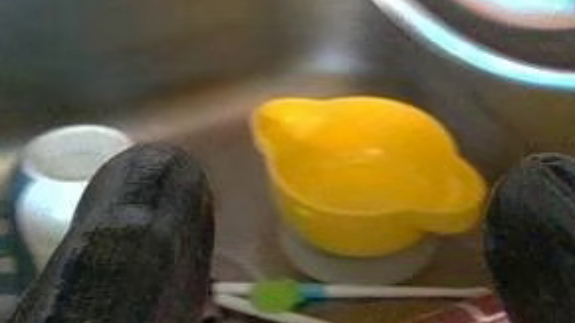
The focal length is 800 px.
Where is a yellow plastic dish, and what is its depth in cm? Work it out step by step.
Pixel: (367, 175)
Edge pixels: (270, 180), (476, 173)
Apparent size = √((476 − 270)² + (180 − 173)²) = 206 px
Actual size ≈ 11.3 cm
Depth = focal length × actual size / apparent size = 800 × 11.3 / 206 = 43.9 cm
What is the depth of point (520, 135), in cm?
45.2
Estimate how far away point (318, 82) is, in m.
0.558
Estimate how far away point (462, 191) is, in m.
0.432
